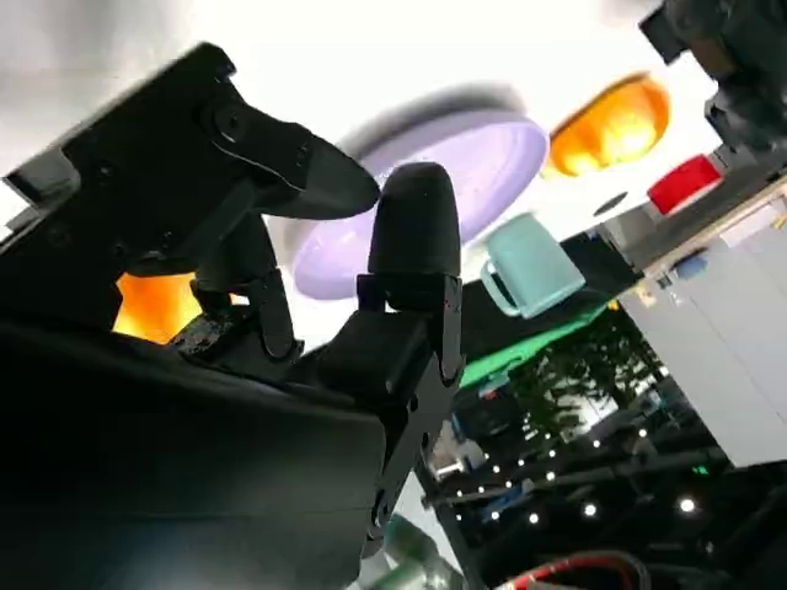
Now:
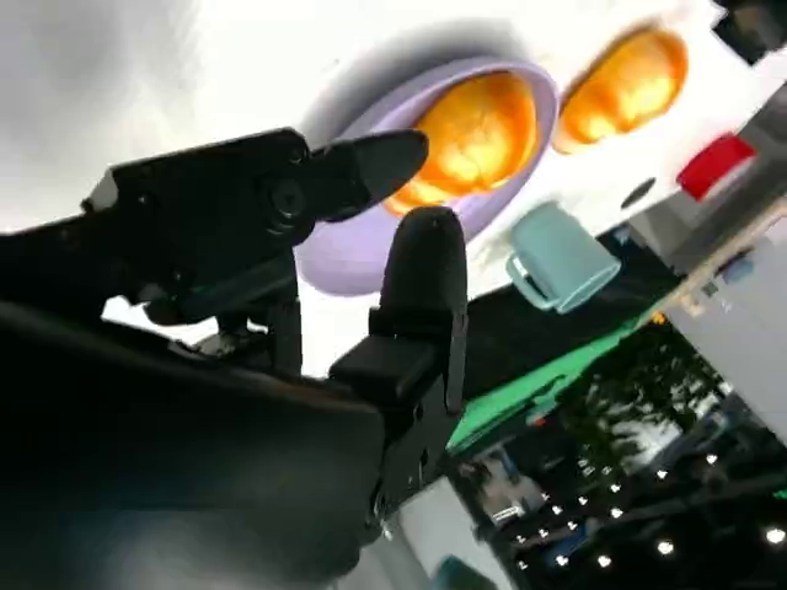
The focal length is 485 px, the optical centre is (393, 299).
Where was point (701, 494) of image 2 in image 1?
[629, 465]
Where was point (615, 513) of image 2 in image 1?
[549, 476]
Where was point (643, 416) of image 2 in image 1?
[587, 391]
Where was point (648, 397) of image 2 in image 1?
[593, 375]
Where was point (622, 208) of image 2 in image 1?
[594, 216]
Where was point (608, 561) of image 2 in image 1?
[537, 518]
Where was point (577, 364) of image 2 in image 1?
[533, 347]
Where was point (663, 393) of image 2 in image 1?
[608, 371]
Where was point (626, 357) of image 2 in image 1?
[578, 336]
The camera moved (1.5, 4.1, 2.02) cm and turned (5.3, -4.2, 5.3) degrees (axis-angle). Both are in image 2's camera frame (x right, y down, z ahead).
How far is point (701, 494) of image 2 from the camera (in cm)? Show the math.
Match in image 1: (629, 465)
Lens distortion: small
With the camera's turn undone = (629, 465) rotated by (-5.3, 4.2, -5.3) degrees = (702, 499)
Disparity in y = 499 − 494 = 5 px, too small to triangulate
Depth ≈ 390.1 cm
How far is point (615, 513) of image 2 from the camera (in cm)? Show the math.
Match in image 1: (549, 476)
Lens distortion: small
With the camera's turn undone = (549, 476) rotated by (-5.3, 4.2, -5.3) degrees = (615, 517)
Disparity in y = 517 − 513 = 4 px, too small to triangulate
Depth ≈ 416.4 cm
